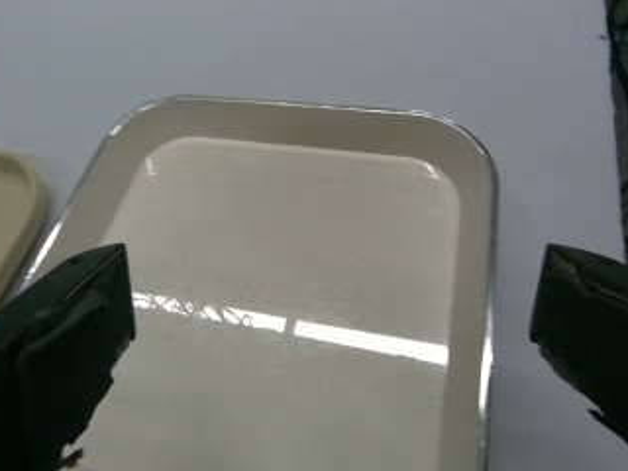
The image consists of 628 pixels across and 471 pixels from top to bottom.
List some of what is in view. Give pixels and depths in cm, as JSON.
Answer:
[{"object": "small metal tray", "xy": [301, 256], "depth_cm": 15.7}]

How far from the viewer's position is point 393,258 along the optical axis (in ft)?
0.505

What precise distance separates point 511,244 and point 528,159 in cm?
4.0

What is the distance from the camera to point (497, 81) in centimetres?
19.3

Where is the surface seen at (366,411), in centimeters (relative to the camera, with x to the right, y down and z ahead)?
(1.6, 5.4, 13.1)

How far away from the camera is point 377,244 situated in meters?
0.157

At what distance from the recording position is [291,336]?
5.67 inches

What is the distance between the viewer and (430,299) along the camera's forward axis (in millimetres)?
146

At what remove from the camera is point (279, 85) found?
201 mm

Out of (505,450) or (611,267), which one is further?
(505,450)

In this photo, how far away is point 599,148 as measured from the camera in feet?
0.573

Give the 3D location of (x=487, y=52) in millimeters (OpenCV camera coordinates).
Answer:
(80, -85, 201)

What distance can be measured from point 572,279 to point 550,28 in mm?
177

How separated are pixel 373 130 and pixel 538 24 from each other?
0.360 ft

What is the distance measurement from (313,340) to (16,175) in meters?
0.153

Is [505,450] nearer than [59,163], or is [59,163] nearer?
[505,450]

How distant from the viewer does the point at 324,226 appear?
162 millimetres

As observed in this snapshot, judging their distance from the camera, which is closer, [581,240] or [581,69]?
[581,240]
